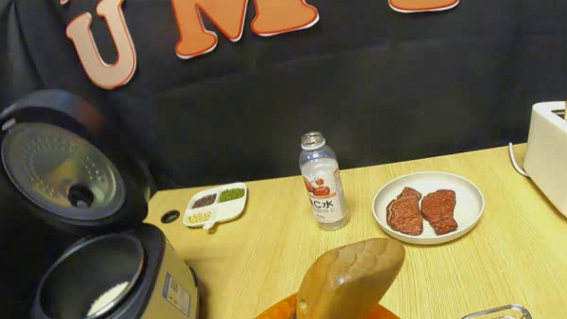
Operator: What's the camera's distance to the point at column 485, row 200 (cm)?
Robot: 45.8
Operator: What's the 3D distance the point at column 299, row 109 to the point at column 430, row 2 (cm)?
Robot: 40.7
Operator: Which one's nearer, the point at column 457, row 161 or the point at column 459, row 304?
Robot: point at column 459, row 304
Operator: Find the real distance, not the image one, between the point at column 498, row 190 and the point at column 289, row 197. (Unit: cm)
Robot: 43.9
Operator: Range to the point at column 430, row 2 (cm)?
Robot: 50.4
